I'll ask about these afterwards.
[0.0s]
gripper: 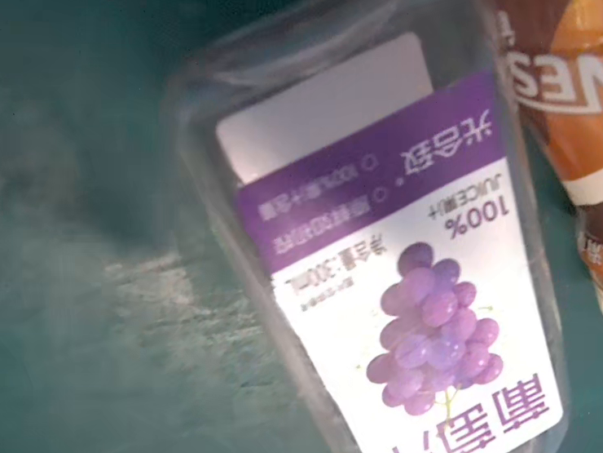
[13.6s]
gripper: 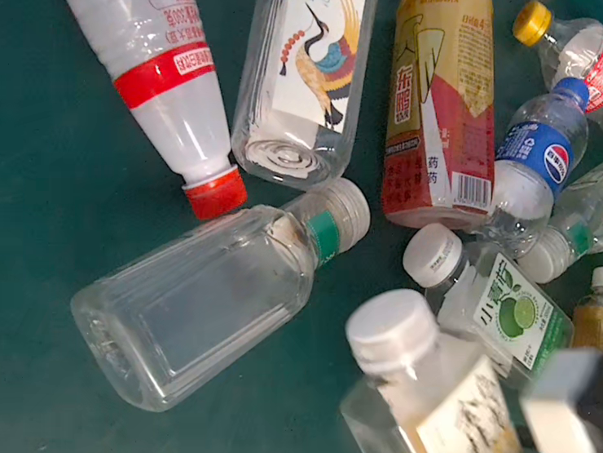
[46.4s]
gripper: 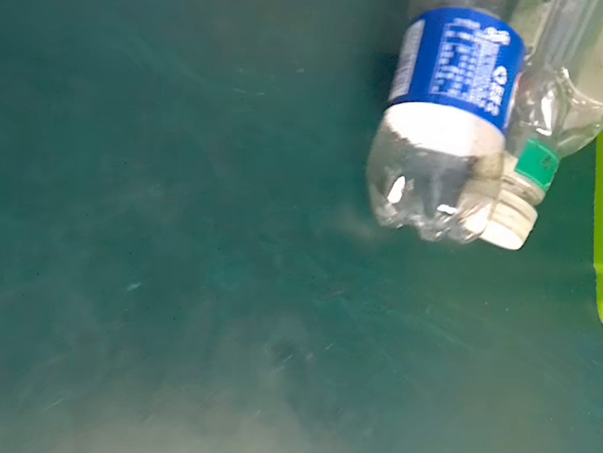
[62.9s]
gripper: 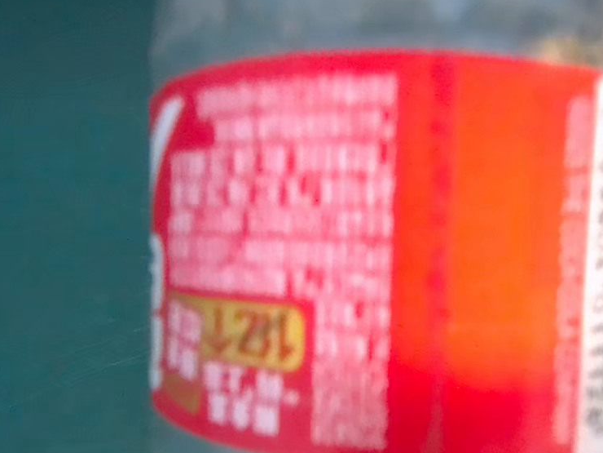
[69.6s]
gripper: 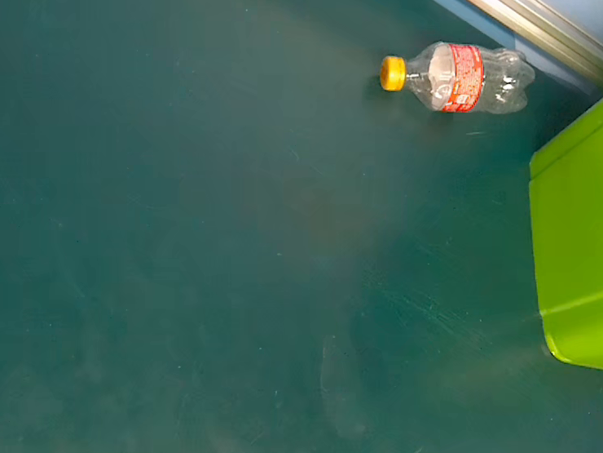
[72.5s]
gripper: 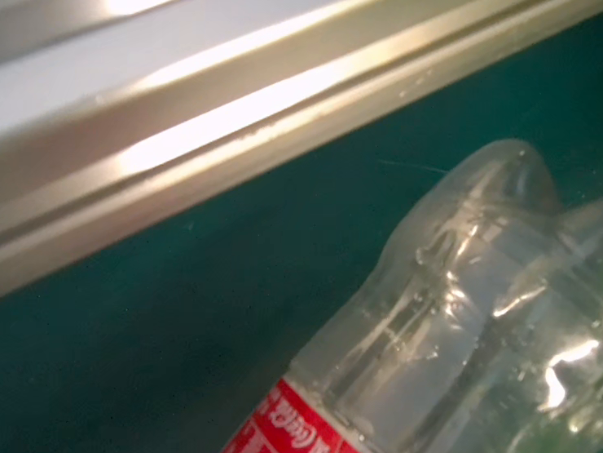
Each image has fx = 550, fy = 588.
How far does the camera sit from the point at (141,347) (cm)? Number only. 15
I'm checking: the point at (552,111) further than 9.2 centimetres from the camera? yep
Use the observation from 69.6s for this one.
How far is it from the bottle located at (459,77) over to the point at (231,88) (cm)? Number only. 22
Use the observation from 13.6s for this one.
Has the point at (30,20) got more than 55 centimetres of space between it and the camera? nope
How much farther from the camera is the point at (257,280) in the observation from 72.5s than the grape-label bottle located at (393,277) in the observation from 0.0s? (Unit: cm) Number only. 5
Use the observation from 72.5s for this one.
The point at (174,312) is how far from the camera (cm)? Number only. 16
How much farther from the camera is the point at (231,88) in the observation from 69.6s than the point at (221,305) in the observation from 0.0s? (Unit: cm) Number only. 33
